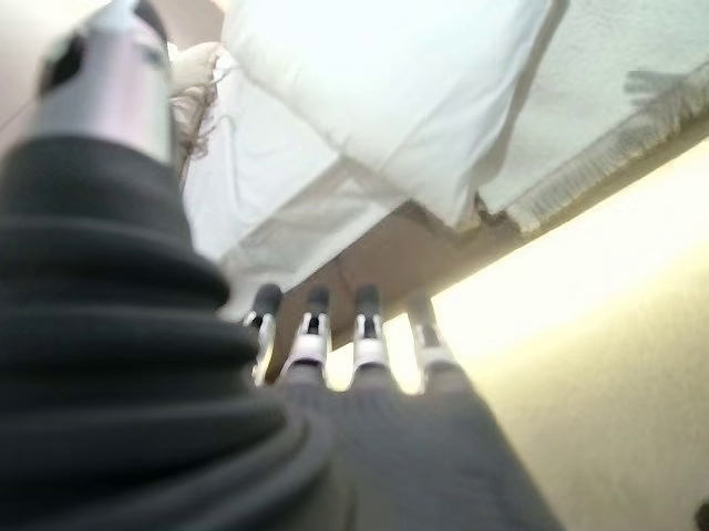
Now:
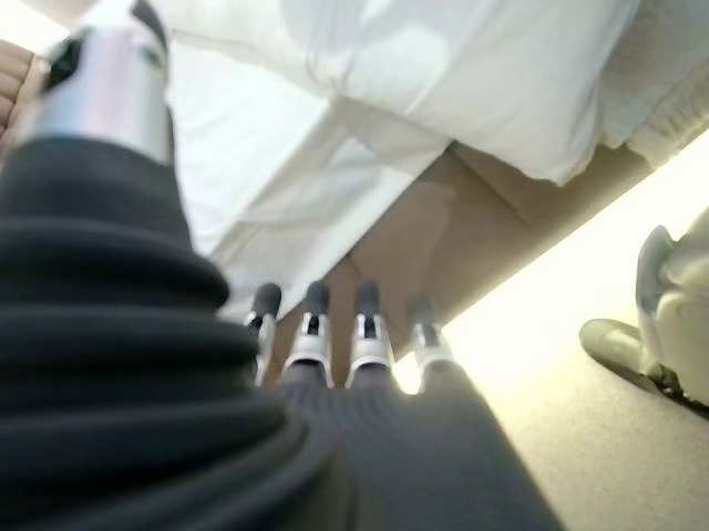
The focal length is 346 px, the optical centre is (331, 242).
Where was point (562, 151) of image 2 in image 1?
[456, 209]
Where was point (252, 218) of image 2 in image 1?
[279, 217]
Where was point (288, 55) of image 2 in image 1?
[318, 125]
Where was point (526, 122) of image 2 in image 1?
[435, 189]
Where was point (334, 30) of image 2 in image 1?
[342, 119]
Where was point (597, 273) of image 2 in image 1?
[511, 304]
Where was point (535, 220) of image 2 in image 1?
[453, 252]
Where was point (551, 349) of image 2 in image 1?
[467, 351]
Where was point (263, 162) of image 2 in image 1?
[292, 183]
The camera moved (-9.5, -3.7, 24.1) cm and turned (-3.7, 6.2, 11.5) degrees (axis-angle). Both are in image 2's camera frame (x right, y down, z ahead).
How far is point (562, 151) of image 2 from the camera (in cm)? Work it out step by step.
Same point in image 1: (456, 209)
Lens distortion: too large to triangulate
Estimated depth ≈ 33.7 cm
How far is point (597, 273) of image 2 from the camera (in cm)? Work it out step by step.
Same point in image 1: (511, 304)
Lens distortion: too large to triangulate
Estimated depth ≈ 54.7 cm
